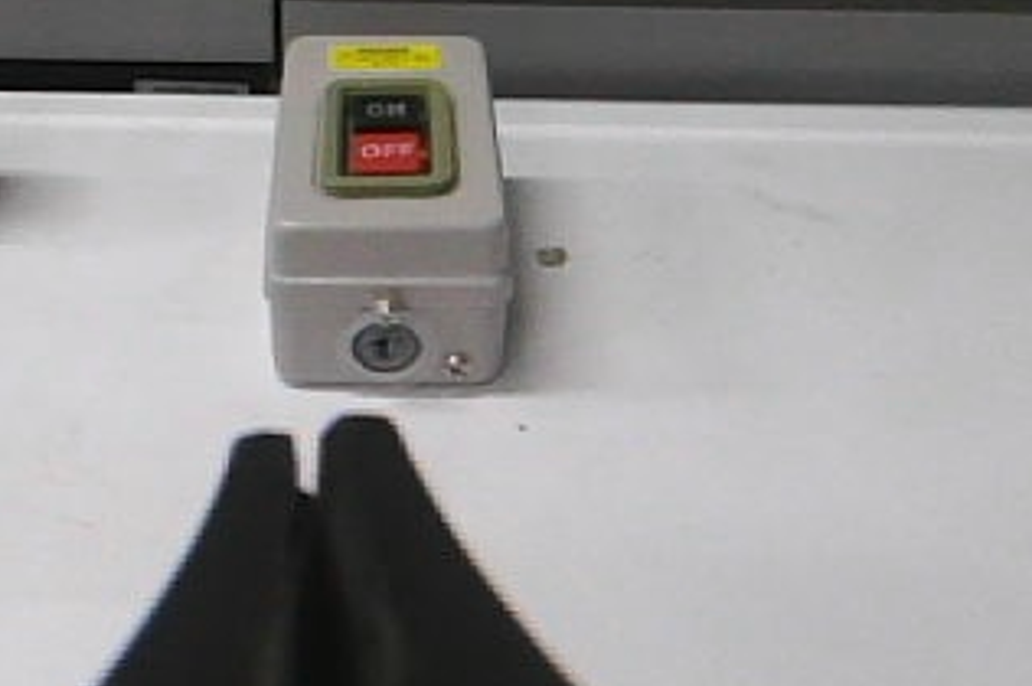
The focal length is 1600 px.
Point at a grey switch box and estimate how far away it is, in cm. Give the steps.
Position in the image: (383, 207)
Endpoints: (269, 212), (511, 212)
Size in the image = 511 - 269 = 242 px
Actual size ≈ 5.7 cm
Distance = focal length × actual size / size in the image = 1600 × 5.7 / 242 = 37.7 cm
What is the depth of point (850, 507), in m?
0.36
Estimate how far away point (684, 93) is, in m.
0.53
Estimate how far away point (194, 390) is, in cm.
39.8
